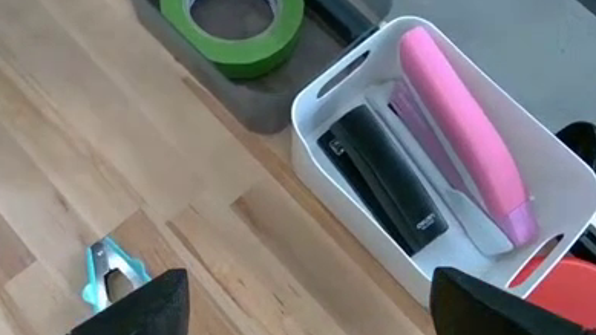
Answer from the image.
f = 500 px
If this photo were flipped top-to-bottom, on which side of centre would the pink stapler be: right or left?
Right.

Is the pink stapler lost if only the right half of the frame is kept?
No.

